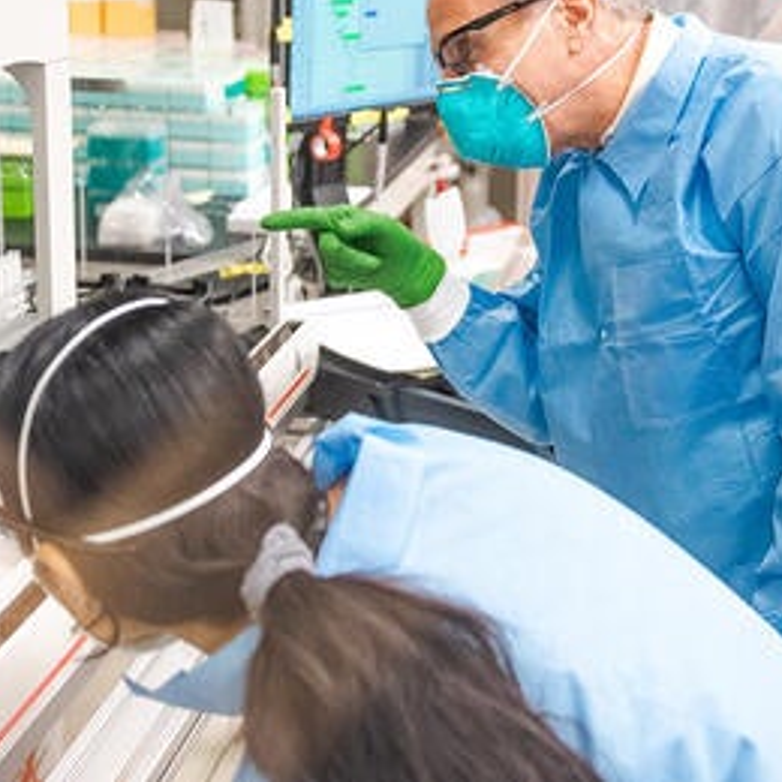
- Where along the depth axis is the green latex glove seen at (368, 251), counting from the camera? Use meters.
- Its depth is about 2.59m.
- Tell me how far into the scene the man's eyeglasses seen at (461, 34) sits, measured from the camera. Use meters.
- I'd say 2.37m.
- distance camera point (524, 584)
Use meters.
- That's 1.90m.
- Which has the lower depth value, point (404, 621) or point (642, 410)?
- Point (404, 621) is closest.
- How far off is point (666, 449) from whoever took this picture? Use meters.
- It's about 2.38m away.
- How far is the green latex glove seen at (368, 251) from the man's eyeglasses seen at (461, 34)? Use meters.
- Roughly 0.31m.
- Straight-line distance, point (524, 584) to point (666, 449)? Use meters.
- 0.53m or so.
